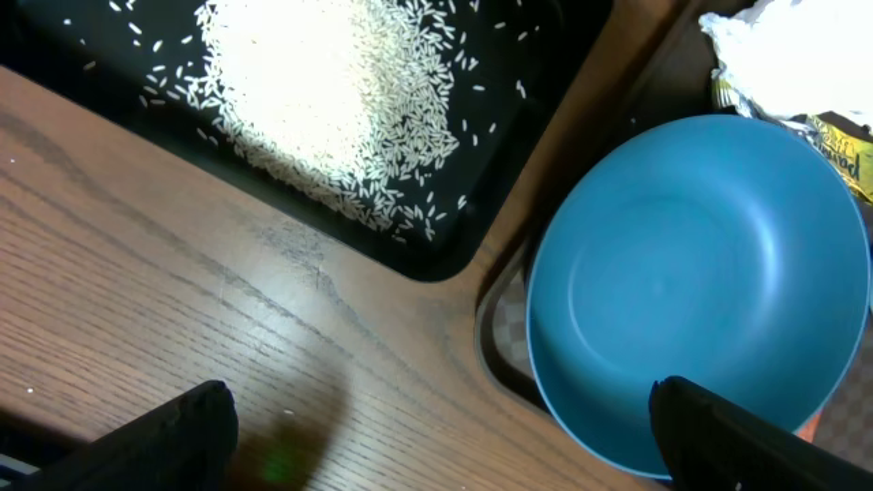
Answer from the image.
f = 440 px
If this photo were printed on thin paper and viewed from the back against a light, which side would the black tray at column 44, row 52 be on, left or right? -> Right.
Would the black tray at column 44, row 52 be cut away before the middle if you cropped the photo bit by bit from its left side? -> Yes.
